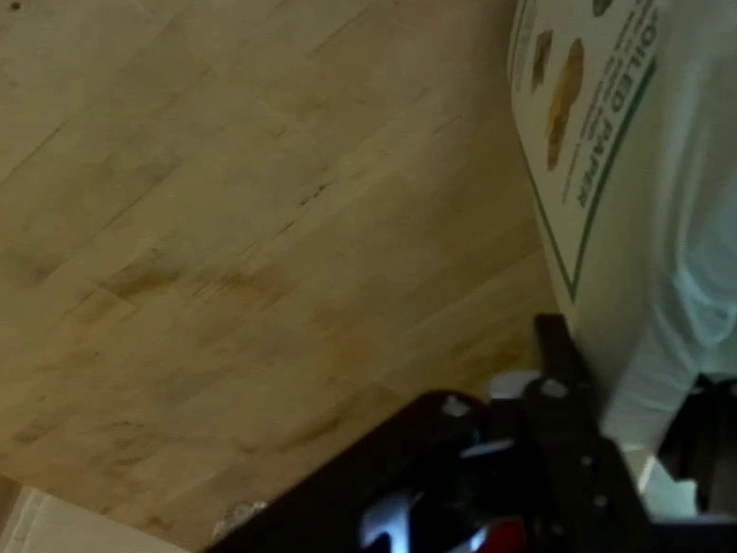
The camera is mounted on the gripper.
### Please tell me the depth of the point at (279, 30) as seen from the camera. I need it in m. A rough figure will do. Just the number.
0.31

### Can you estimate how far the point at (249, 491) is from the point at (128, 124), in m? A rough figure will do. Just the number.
0.32

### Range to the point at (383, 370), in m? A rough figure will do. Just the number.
0.46

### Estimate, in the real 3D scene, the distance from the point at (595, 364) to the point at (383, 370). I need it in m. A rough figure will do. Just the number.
0.33

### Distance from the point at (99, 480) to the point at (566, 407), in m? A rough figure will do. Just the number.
0.50

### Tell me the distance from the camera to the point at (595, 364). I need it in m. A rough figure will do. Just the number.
0.13

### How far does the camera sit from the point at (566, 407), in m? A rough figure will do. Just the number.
0.12

